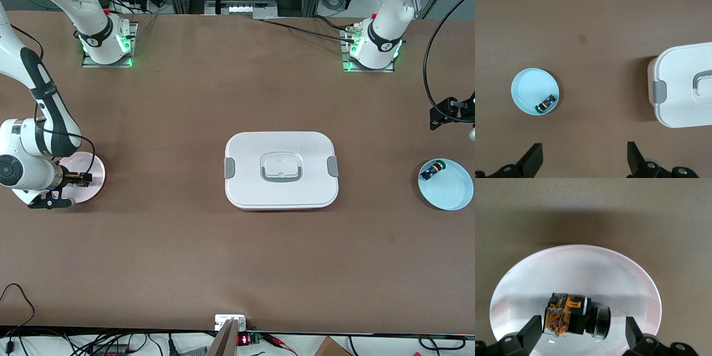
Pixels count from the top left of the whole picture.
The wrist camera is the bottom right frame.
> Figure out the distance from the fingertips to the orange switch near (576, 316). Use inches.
1 in away.
